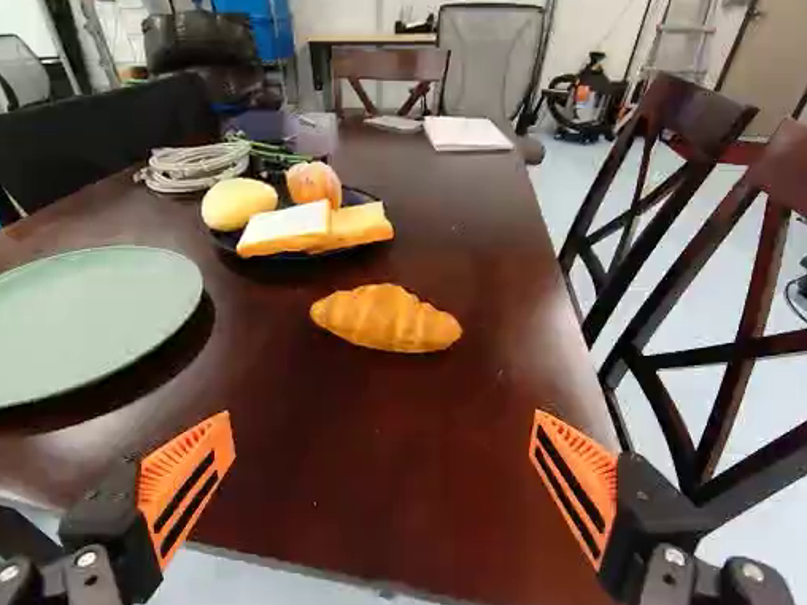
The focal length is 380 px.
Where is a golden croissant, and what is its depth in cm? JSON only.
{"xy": [386, 319], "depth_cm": 33.2}
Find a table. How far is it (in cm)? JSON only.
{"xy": [380, 500], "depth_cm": 24.0}
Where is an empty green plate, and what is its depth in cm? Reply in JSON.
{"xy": [59, 324], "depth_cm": 35.4}
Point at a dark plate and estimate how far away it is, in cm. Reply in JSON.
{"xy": [281, 264], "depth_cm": 46.2}
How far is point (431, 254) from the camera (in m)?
0.483
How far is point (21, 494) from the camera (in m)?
0.239
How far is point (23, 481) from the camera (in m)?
0.246
